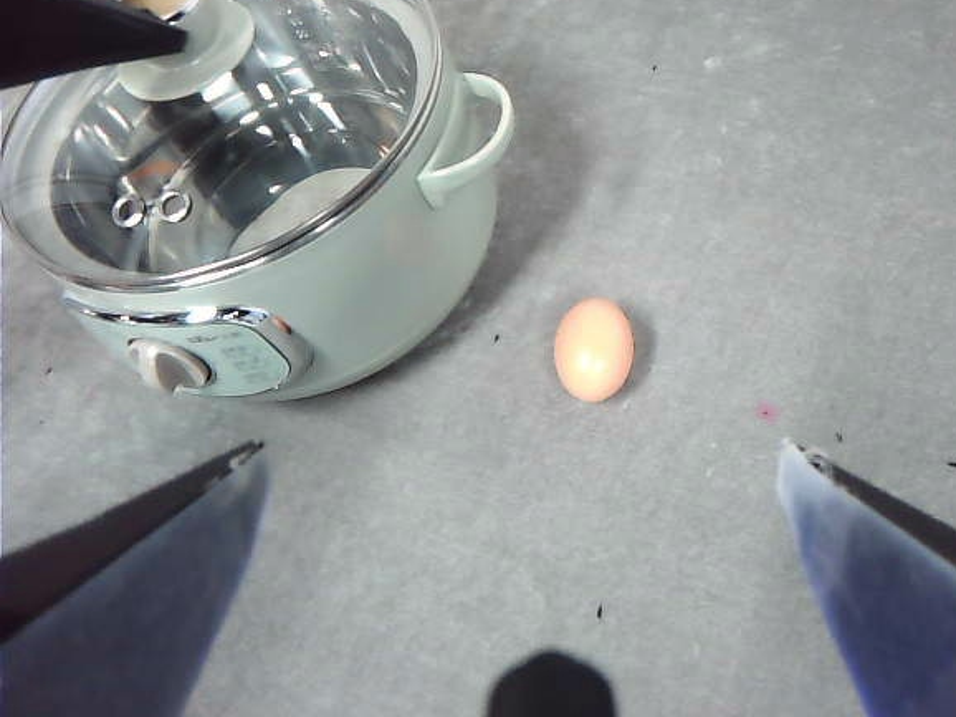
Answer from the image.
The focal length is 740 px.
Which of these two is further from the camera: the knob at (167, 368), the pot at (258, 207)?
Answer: The pot.
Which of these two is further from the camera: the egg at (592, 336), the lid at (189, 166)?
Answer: The lid.
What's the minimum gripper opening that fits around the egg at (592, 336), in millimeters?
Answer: 41mm wide.
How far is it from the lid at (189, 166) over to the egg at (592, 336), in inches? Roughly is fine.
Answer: It comes to 11in.
